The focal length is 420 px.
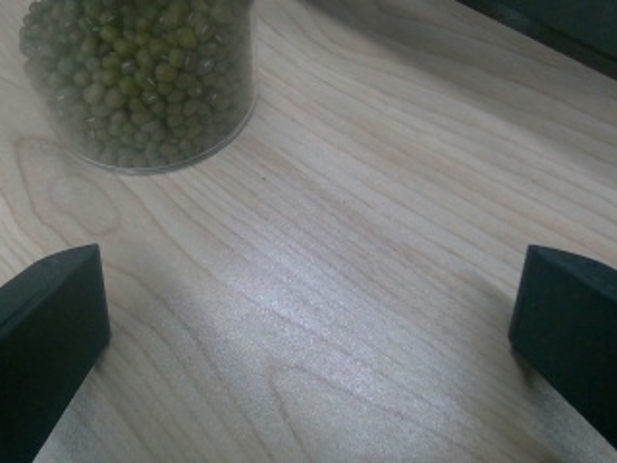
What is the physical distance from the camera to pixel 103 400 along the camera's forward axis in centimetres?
8.5

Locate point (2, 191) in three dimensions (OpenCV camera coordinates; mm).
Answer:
(-84, -11, 107)

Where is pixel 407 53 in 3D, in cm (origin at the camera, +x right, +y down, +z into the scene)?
(3.2, -5.8, 13.9)

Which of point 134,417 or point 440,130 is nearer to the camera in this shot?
point 134,417

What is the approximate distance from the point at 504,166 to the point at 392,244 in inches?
1.61

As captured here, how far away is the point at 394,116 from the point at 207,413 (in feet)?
0.31

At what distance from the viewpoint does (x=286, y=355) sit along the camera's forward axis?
0.09 metres

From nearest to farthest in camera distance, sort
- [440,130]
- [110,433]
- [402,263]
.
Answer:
[110,433]
[402,263]
[440,130]

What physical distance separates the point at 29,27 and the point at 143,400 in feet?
0.26

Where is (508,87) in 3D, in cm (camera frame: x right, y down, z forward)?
(6.1, -4.4, 13.4)

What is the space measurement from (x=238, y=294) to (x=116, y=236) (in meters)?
0.04

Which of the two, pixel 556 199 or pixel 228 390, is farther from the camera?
pixel 556 199

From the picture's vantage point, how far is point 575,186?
0.388ft

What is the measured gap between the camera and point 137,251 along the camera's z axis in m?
0.10

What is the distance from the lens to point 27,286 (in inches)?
2.44

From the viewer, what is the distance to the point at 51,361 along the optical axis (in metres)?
0.06

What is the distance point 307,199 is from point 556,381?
6.5 cm

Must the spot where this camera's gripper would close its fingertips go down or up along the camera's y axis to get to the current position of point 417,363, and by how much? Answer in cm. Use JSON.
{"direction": "down", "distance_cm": 2.0}

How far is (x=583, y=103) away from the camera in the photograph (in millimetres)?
132

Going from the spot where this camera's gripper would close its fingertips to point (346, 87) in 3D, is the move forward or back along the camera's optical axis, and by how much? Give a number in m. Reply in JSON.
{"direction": "forward", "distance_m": 0.018}

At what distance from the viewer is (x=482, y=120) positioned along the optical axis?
5.00 inches

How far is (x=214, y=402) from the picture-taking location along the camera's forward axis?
87 millimetres

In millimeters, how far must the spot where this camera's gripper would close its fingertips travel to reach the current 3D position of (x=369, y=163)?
33

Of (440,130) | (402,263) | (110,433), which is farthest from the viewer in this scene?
(440,130)

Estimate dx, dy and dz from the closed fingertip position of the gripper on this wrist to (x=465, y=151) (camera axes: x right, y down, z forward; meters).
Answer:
(0.045, -0.031, 0.009)

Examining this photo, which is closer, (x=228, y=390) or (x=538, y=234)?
(x=228, y=390)

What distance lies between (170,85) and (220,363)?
2.51 inches
